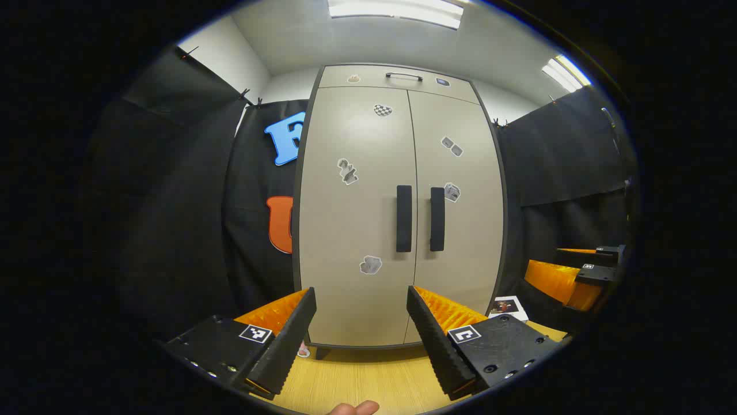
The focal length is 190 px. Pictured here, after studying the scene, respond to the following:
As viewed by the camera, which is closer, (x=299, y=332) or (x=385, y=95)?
(x=299, y=332)

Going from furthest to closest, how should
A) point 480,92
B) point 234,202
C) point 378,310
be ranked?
point 480,92 → point 234,202 → point 378,310

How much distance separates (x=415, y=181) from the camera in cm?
37.5

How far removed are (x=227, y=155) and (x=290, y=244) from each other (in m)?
0.600

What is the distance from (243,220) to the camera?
74.1cm

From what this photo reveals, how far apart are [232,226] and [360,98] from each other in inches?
32.89

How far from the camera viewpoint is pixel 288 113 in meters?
0.831

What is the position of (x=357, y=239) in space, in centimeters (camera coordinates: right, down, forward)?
(-1.8, 6.5, 36.1)

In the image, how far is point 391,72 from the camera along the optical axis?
0.405 metres

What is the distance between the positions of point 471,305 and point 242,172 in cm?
108.6

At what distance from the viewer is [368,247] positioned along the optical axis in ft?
1.185

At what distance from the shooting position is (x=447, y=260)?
36.7cm

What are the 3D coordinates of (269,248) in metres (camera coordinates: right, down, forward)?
(-0.458, 0.198, 0.760)

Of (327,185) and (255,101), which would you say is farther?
(255,101)

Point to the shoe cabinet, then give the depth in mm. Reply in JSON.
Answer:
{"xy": [397, 213], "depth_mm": 339}

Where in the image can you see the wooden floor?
(368, 374)

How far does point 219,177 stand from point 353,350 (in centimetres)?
93.5

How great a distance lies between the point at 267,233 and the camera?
76.6 cm

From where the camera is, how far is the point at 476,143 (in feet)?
1.276
